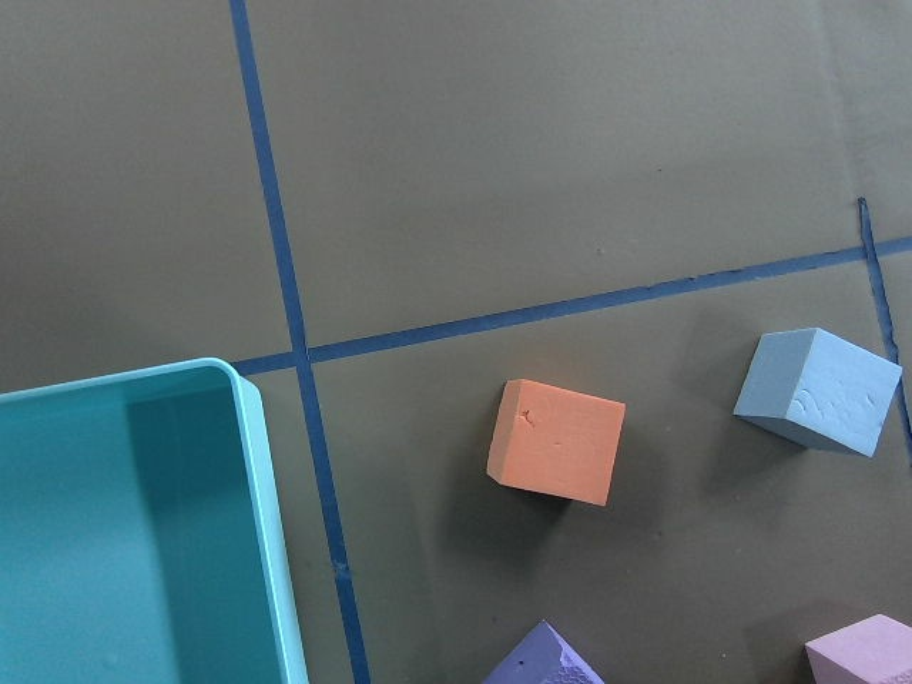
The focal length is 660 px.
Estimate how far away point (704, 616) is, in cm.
43.8
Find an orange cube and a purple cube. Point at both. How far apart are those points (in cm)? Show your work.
Orange cube: pixel (556, 435), depth ≈ 37.5 cm
Purple cube: pixel (543, 659), depth ≈ 38.5 cm
Gap across the image ≈ 13.2 cm
Depth gap = 38.5 - 37.5 = 1.0 cm
Straight-line distance = sqrt(gap across the image^2 + depth gap^2) = sqrt(13.2^2 + 1.0^2) = 13.2 cm
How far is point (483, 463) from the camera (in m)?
0.428
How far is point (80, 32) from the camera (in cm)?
41.7
